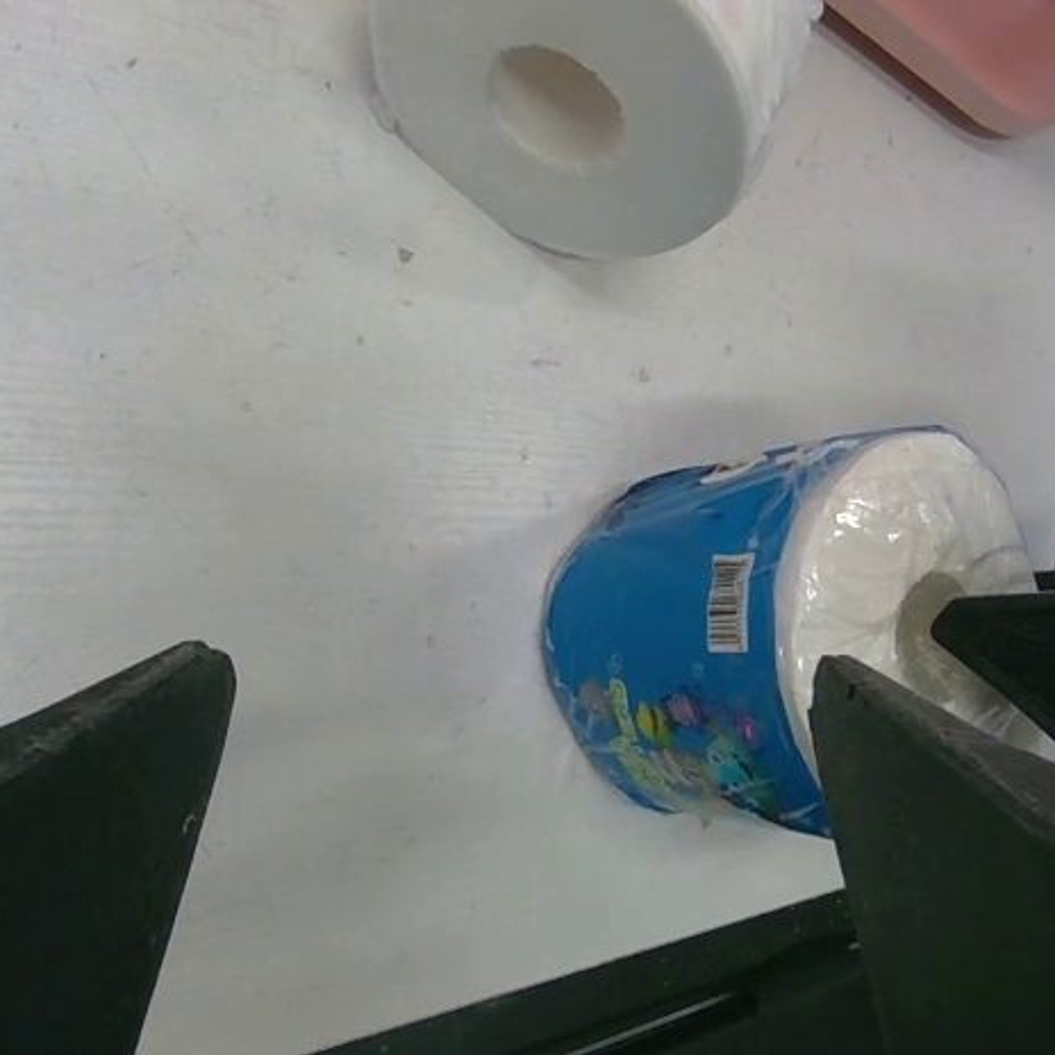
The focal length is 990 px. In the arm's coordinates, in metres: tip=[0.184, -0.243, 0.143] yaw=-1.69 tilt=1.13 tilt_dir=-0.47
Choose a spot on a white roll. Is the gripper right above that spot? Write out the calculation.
White roll: pixel (585, 108)
Spot straight below the gripper: (235, 675)
Error right in the picture ≈ 0.066 m
Error up in the picture ≈ 0.151 m
Picture right, in the arm's axes = (cos(yaw), sin(yaw)) = (cos(-1.69), sin(-1.69)) = (-0.119, -0.993)
Picture up, in the arm's axes = (-sin(yaw), cos(yaw)) = (0.993, -0.119)
Move = error right × picture right + error up × picture up = 0.066 × (-0.119, -0.993) + 0.151 × (0.993, -0.119) = (0.142, -0.084) m
Goal = tip + move = (0.184, -0.243) + (0.142, -0.084) = (0.326, -0.327) m
Distance to move = √(0.142² + (-0.084)²) = 0.165 m
Lined up (within 0.02 m)? 0.165 ≥ 0.02, so no
